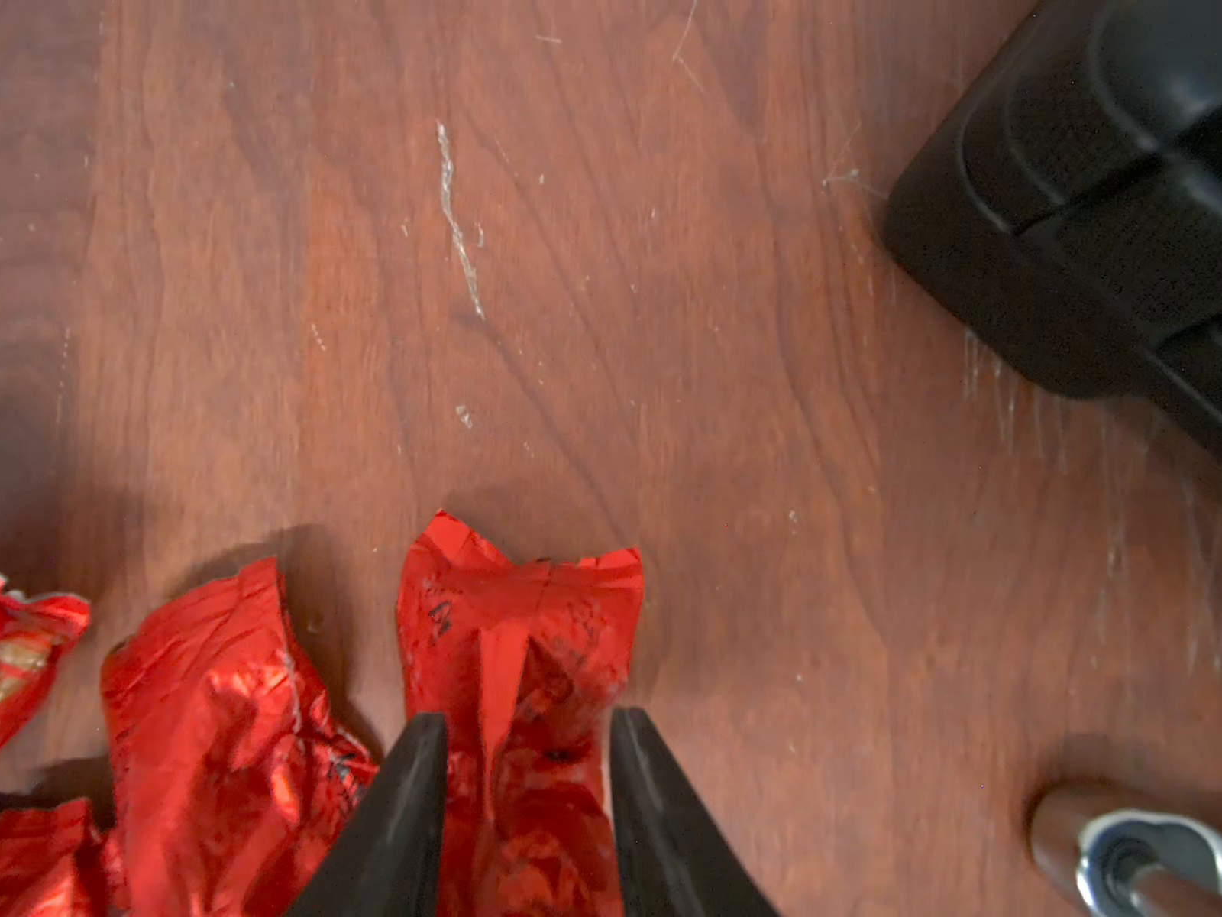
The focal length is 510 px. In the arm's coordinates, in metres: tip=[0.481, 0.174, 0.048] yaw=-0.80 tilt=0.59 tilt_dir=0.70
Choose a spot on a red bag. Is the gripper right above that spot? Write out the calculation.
Red bag: at (513, 638)
Going straight down, the gripper lands at: (539, 741)
Offset right in the image ~ -0.005 m
Offset up in the image ~ 0.020 m
Image right, in the arm's axes = (cos(yaw), sin(yaw)) = (cos(-0.80), sin(-0.80)) = (0.697, -0.717)
Image up, in the arm's axes = (-sin(yaw), cos(yaw)) = (0.717, 0.697)
Move = offset right * image right + offset up * image up = -0.005 * (0.697, -0.717) + 0.020 * (0.717, 0.697) = (0.011, 0.018) m
Goal = tip + move = (0.481, 0.174) + (0.011, 0.018) = (0.492, 0.192) m
Distance to move = sqrt(0.011**2 + 0.018**2) = 0.021 m
Lined up (within 0.02 m)? 0.021 >= 0.02, so no
